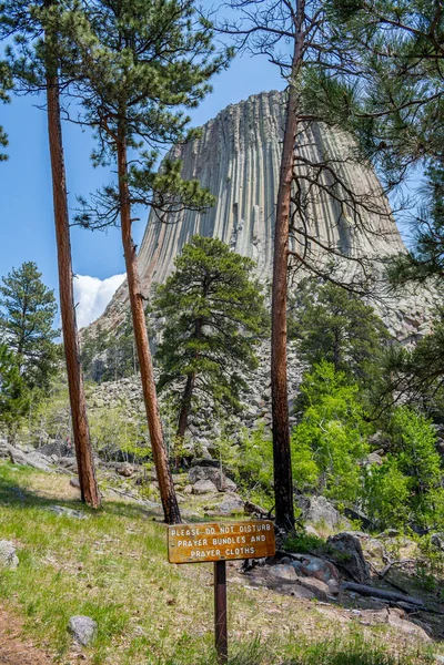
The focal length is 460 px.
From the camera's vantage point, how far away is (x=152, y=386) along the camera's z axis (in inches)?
381

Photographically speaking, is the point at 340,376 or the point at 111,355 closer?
the point at 340,376

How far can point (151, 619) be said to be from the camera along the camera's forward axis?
4.13 m

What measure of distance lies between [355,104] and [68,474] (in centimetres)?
1399

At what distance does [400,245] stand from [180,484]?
168ft

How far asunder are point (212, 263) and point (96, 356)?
152 ft

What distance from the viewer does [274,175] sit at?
7169 cm

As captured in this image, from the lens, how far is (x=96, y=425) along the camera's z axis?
3014cm

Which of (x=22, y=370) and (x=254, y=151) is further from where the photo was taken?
(x=254, y=151)

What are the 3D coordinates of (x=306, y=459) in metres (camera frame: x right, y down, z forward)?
(3.41, 5.10, 18.53)

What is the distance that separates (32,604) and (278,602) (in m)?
2.92

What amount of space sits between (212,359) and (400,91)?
16.1 metres

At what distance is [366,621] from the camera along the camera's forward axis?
536 centimetres

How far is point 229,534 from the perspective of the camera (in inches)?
143

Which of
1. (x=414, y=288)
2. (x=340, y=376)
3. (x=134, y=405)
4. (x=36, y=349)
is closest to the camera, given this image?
(x=414, y=288)

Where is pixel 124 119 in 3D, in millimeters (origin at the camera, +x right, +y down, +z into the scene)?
(-1964, -4320, 9336)

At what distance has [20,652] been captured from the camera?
324cm

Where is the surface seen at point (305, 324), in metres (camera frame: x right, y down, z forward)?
(5.12, -0.51, 28.20)

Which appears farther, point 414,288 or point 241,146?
point 241,146

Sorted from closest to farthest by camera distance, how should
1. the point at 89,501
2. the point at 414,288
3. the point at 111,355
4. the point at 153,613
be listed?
the point at 153,613
the point at 414,288
the point at 89,501
the point at 111,355

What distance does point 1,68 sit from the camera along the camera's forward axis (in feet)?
27.7

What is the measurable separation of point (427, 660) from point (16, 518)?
5.29 meters

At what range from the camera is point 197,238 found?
69.0 ft
